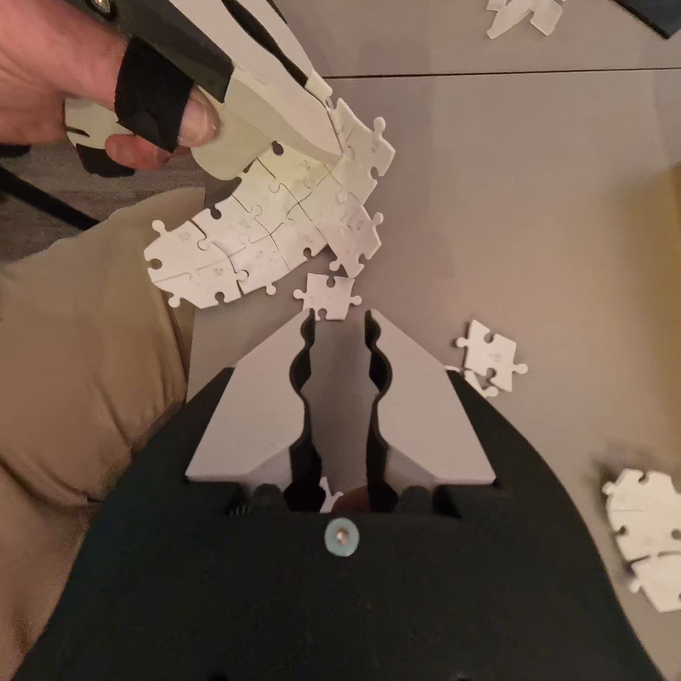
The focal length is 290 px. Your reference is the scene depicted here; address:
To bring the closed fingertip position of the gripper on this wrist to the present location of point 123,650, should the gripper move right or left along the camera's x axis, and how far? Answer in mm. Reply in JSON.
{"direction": "left", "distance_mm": 29}

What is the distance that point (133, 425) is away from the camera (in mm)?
261

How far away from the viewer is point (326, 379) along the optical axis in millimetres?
167

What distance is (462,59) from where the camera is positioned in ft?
0.62

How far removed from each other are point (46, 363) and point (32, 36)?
217 millimetres

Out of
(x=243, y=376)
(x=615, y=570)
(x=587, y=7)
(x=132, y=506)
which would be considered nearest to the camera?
(x=132, y=506)

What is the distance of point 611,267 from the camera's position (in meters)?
0.16

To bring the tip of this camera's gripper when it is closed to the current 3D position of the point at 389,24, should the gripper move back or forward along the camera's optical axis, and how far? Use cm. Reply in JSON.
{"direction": "forward", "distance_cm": 4.3}

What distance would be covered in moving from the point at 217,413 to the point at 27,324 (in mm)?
261

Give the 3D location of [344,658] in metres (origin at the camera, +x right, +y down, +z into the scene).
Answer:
(0.000, 0.042, 0.038)

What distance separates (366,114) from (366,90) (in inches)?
0.64

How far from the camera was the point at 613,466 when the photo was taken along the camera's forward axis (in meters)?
0.15

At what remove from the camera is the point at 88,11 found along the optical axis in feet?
0.28

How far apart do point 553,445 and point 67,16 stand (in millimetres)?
272

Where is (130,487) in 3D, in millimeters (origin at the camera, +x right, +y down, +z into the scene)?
(-44, 31, 60)

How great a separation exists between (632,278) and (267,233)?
0.683 feet

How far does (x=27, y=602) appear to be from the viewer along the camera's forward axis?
0.651 ft

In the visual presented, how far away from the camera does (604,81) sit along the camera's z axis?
17.1 cm

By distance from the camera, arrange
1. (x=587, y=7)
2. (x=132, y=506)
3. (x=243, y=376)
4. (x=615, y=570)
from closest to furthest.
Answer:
(x=132, y=506) → (x=243, y=376) → (x=615, y=570) → (x=587, y=7)

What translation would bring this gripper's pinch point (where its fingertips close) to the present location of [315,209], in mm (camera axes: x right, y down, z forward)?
(-15, -60, 11)

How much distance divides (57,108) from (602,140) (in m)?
0.30

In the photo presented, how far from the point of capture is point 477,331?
16.0 cm

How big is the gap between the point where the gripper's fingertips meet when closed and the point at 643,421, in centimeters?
17.1

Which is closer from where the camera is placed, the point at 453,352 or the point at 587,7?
the point at 453,352

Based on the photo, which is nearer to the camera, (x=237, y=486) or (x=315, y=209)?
(x=237, y=486)

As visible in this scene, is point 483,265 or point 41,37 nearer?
point 41,37

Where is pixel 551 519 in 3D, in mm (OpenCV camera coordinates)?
(42, 35, 56)
